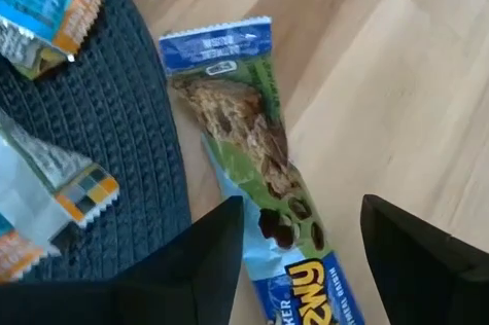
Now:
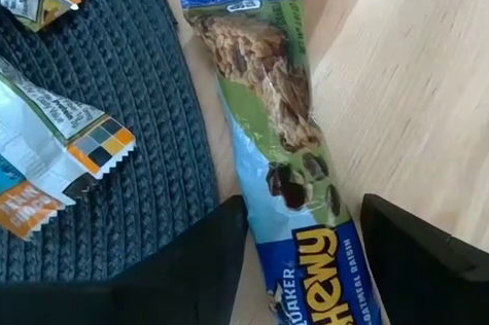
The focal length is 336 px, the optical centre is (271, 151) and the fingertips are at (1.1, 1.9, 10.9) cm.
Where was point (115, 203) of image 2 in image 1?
[94, 247]
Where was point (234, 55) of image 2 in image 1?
[219, 117]
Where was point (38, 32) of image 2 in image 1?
[33, 80]
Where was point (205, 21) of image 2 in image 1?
[189, 86]
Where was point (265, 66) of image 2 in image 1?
[247, 124]
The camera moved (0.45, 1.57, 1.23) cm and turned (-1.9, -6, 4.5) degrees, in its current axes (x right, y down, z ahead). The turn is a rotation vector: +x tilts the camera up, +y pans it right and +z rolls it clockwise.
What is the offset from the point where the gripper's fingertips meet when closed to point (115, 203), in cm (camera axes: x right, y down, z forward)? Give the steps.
Match in image 1: (94, 247)
Lens distortion: small
With the camera's turn undone = (94, 247) rotated by (1.9, 6, -4.5) degrees = (145, 242)
Shift in y = 242 - 203 = 39 px
Pixels from centre = 242 - 151 = 91 px
Depth = (focal length * move down - pixels from centre * move ahead) / shift = (336 * 1.57 - 91 * 1.23) / 39 = (527.52 - 111.93) / 39 = 415.59 / 39 = 10.7 cm
Right of the camera = (x - centre x) * depth / focal length = (115 - 271) * 10.7 / 336 = -5.0 cm
Down from the camera = (y - centre y) * depth / focal length = (203 - 151) * 10.7 / 336 = 1.7 cm
From the fingertips = (right, down, depth) - fingertips = (-5.0, 1.7, 10.7) - (1.1, 1.9, 10.9) = (-6.1, -0.2, -0.2) cm
Would closing now pinch that exact spot? no
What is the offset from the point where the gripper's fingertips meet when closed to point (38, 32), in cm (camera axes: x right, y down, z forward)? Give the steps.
Match in image 1: (33, 80)
Lens distortion: small
With the camera's turn undone = (33, 80) rotated by (1.9, 6, -4.5) degrees = (76, 90)
Shift in y = 90 - 32 = 58 px
Pixels from centre = 90 - 151 = -61 px
Depth = (focal length * move down - pixels from centre * move ahead) / shift = (336 * 1.57 - (-61) * 1.23) / 58 = (527.52 - (-75.03)) / 58 = 602.55 / 58 = 10.4 cm
Right of the camera = (x - centre x) * depth / focal length = (38 - 271) * 10.4 / 336 = -7.2 cm
Down from the camera = (y - centre y) * depth / focal length = (32 - 151) * 10.4 / 336 = -3.7 cm
From the fingertips = (right, down, depth) - fingertips = (-7.2, -3.7, 10.4) - (1.1, 1.9, 10.9) = (-8.3, -5.6, -0.5) cm
Would closing now pinch that exact spot? no
